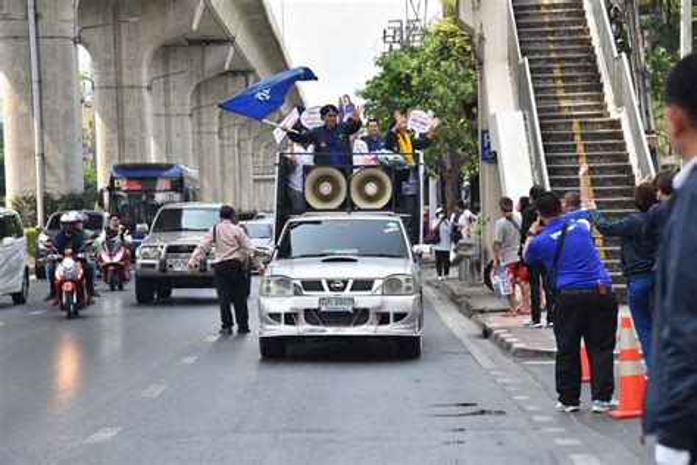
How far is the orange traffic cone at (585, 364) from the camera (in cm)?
1325.8
